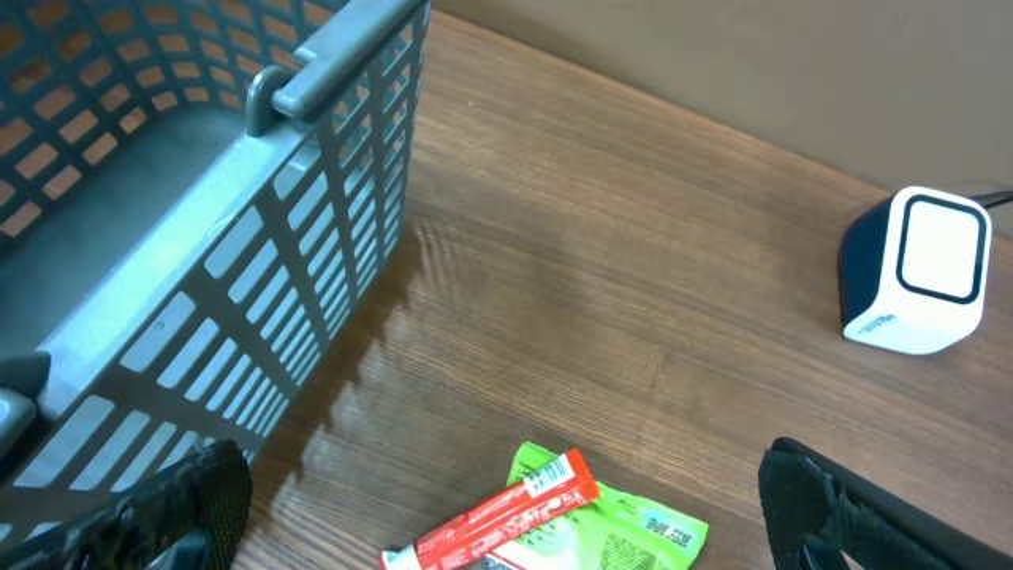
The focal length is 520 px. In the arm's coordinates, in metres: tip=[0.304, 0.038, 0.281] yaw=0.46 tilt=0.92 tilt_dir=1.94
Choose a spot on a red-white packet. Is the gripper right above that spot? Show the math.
Red-white packet: at (557, 490)
Where the gripper would land: (452, 519)
Gap right in the picture ≈ 0.068 m
Gap up in the picture ≈ 0.019 m
Picture right, in the arm's axes = (cos(yaw), sin(yaw)) = (cos(0.46), sin(0.46)) = (0.896, 0.444)
Picture up, in the arm's axes = (-sin(yaw), cos(yaw)) = (-0.444, 0.896)
Move = gap right × picture right + gap up × picture up = 0.068 × (0.896, 0.444) + 0.019 × (-0.444, 0.896) = (0.052, 0.047) m
Goal = tip + move = (0.304, 0.038) + (0.052, 0.047) = (0.356, 0.085) m
Length of the move = √(0.052² + 0.047²) = 0.070 m
Lined up (within 0.02 m)? 0.070 ≥ 0.02, so no
